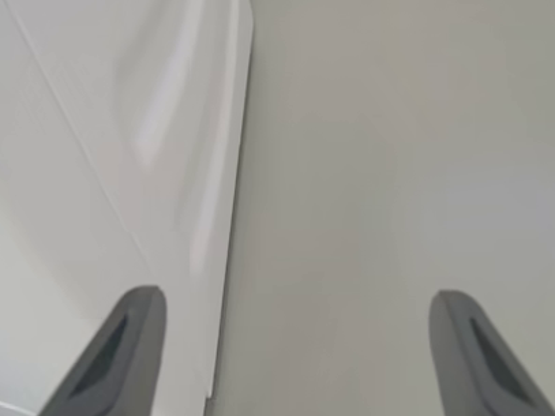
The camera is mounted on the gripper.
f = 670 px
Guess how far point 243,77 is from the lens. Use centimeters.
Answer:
Approximately 56.1 cm
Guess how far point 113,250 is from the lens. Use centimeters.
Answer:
Approximately 25.9 cm
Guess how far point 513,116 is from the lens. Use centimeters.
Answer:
Approximately 51.9 cm
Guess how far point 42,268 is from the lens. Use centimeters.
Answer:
Approximately 20.9 cm
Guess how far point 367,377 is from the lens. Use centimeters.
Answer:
Approximately 39.7 cm
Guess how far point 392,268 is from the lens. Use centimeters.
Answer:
Approximately 44.6 cm
